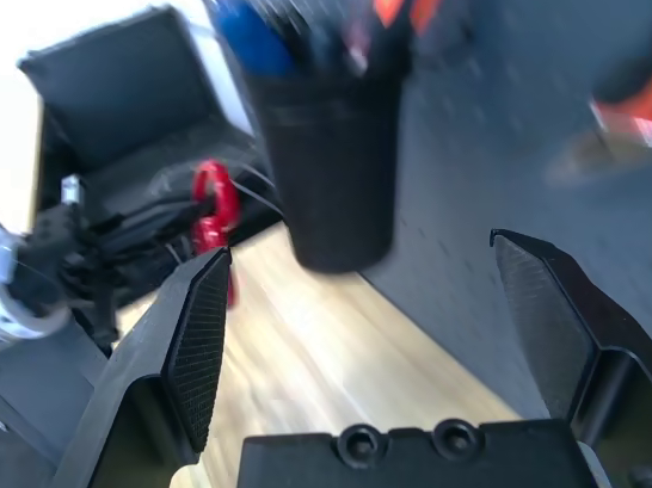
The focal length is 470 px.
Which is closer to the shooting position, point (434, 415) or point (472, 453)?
point (472, 453)

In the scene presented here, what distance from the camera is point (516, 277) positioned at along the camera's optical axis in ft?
0.38

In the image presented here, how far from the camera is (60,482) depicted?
0.218 feet

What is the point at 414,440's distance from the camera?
65 mm

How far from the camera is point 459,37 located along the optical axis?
245 millimetres

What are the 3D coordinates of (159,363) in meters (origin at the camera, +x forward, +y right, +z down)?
(0.084, -0.029, 0.021)

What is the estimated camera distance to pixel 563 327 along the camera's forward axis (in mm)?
92

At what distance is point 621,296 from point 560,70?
122 mm

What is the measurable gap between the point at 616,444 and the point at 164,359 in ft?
0.27

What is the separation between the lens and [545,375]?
0.10 m

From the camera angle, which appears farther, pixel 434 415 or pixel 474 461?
pixel 434 415

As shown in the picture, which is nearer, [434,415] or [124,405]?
[124,405]

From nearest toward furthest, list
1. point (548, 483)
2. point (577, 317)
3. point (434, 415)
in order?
point (548, 483) < point (577, 317) < point (434, 415)

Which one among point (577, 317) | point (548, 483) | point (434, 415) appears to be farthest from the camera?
point (434, 415)

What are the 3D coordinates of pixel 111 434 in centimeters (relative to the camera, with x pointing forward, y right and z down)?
(7.3, -3.3, 2.9)

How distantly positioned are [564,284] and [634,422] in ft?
0.09

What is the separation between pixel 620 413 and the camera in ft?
0.27

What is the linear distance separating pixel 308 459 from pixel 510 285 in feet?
0.26

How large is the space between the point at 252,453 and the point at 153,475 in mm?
32

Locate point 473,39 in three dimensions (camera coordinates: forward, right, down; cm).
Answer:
(23.8, 7.7, -10.6)

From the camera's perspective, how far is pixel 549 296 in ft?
0.32

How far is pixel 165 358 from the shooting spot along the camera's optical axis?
0.09 meters

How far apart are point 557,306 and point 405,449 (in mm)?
49
